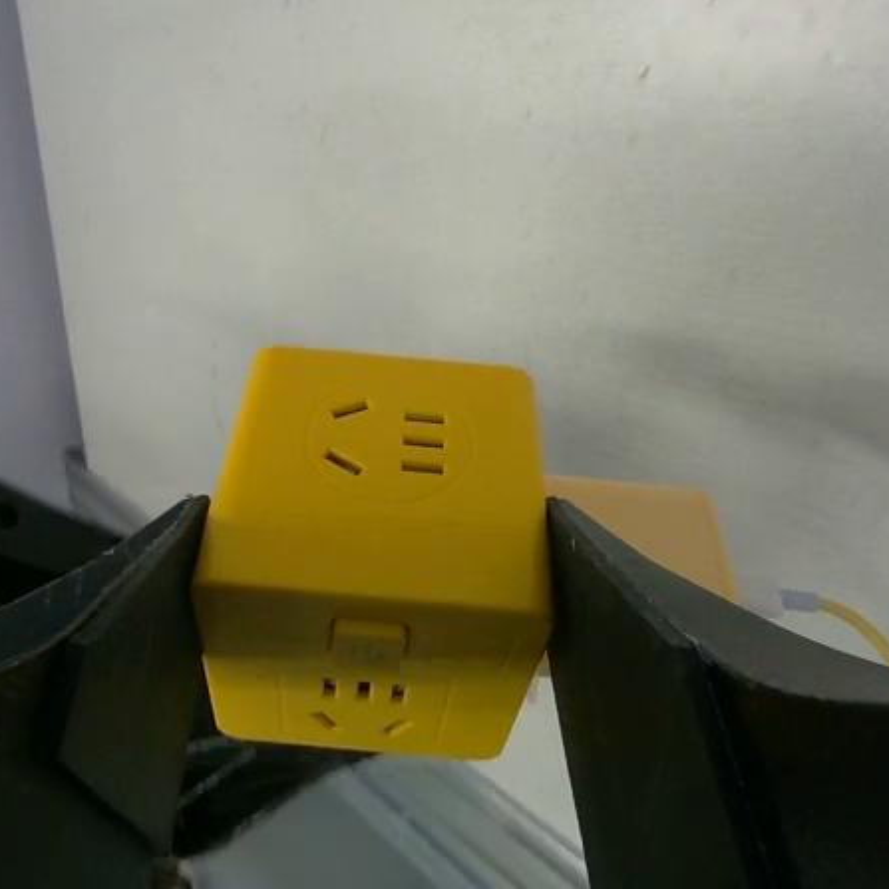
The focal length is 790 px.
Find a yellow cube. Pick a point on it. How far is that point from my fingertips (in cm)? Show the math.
Where the fingertips would meet: pixel (376, 518), depth ≈ 14.9 cm
Yellow cube: pixel (370, 591), depth ≈ 12.1 cm
Forward = object depth − fingertip depth = 12.1 − 14.9 = -2.8 cm
Right of the fingertips ≈ -0.1 cm
Down from the fingertips ≈ 0.8 cm
Straight-line distance = √(forward² + right² + down²) = √((-2.8)² + (-0.1)² + 0.8²) = 2.9 cm
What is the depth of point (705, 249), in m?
0.231
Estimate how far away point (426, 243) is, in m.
0.317
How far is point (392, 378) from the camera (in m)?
0.152
